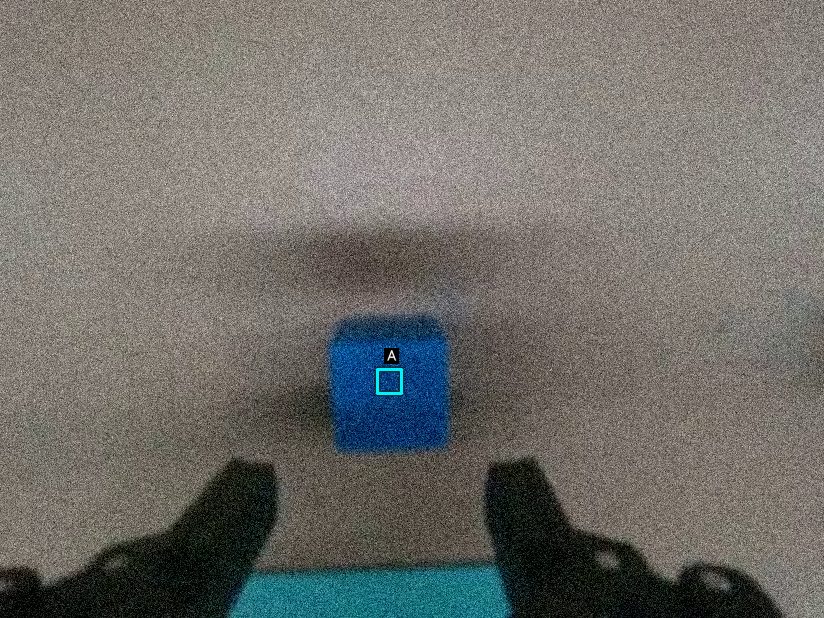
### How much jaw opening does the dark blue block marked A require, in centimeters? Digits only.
4.9

